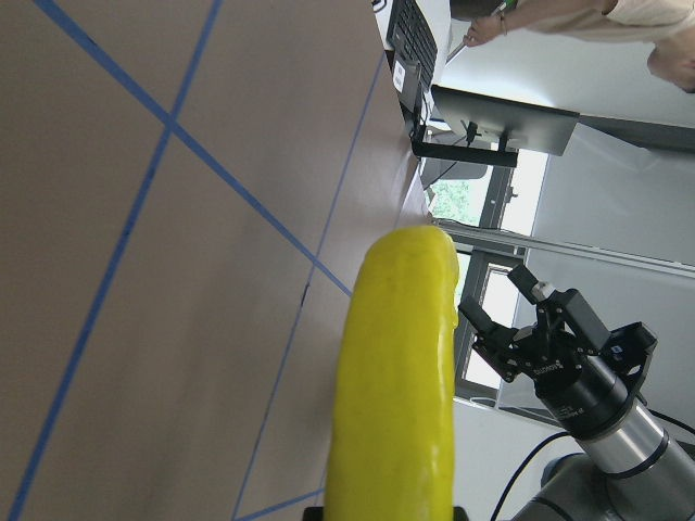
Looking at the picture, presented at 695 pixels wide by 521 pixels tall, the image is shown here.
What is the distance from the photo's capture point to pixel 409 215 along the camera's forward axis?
1.319 metres

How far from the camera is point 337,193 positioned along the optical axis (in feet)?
2.700

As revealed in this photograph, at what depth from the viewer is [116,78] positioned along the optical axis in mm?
375

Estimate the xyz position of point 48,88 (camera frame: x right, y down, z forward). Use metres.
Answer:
(-0.194, -0.113, 0.327)

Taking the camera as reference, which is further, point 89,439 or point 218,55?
point 218,55

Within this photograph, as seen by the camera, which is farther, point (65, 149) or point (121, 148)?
point (121, 148)

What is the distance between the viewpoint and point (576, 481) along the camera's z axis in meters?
0.543

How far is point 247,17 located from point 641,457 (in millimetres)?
574

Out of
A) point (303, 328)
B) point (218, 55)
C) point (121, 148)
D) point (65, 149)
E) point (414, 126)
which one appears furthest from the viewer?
point (414, 126)

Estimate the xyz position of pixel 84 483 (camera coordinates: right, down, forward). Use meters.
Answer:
(-0.227, 0.190, 0.432)

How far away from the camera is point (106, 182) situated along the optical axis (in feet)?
1.270

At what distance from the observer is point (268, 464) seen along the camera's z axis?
801mm

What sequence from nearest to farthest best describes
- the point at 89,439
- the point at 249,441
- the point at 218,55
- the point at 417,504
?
1. the point at 417,504
2. the point at 89,439
3. the point at 218,55
4. the point at 249,441

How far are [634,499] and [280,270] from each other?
1.573 feet

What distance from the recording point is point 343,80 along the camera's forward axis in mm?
750

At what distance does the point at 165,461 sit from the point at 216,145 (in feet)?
1.106

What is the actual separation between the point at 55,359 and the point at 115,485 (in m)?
0.165

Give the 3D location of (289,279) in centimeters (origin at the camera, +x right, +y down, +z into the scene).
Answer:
(-8.4, 2.4, 72.7)

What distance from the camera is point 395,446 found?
0.158 meters

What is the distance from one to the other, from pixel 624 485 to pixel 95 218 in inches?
21.22

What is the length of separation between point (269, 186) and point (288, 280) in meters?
0.161

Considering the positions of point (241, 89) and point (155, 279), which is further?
point (241, 89)

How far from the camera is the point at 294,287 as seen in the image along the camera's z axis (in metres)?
0.749
